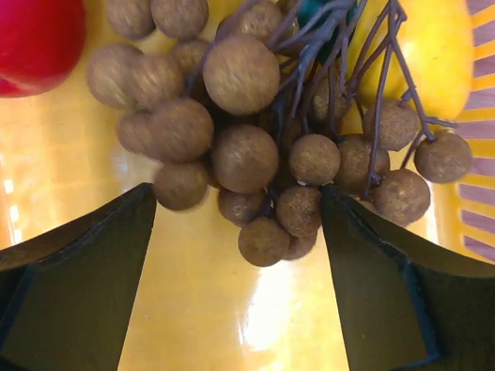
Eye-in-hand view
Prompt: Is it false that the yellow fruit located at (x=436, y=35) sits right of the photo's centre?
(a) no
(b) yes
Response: (a)

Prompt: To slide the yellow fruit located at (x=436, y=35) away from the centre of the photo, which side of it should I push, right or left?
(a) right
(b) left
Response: (b)

